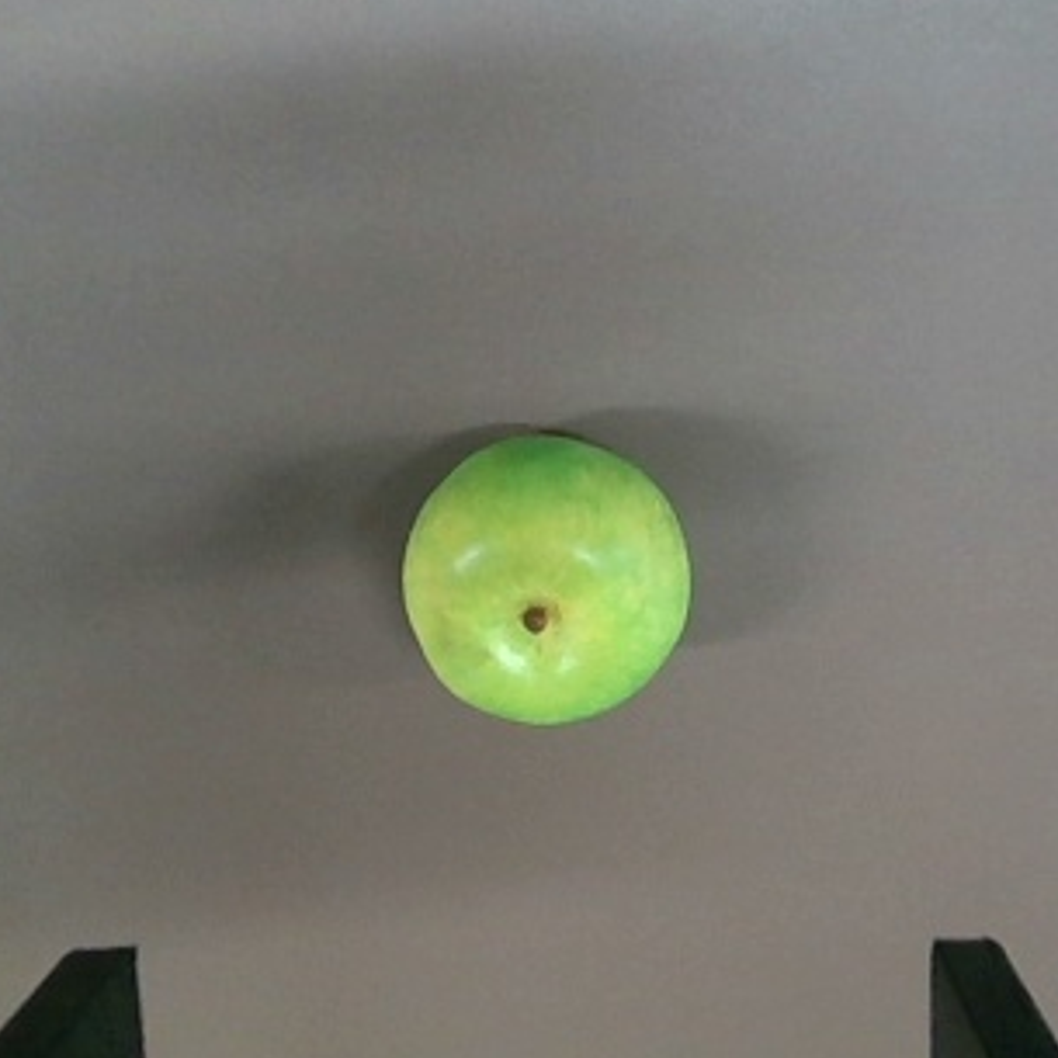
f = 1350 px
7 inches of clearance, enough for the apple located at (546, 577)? Yep.
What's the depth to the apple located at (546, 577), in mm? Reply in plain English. The camera is separated from the apple located at (546, 577) by 364 millimeters.
